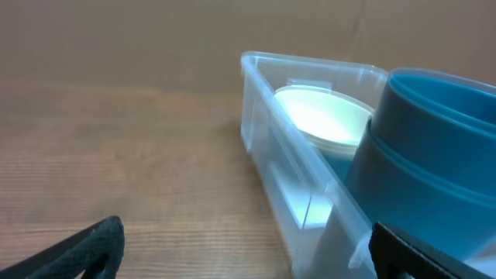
The remaining forward travel before the fingers are even with the blue bowl near (435,118) is 3.8cm.
With the gripper as reference, the blue bowl near (435,118) sits to the right.
To bring the jaws onto the blue bowl near (435,118) vertically in the wrist view, the gripper should travel 3.0cm up.
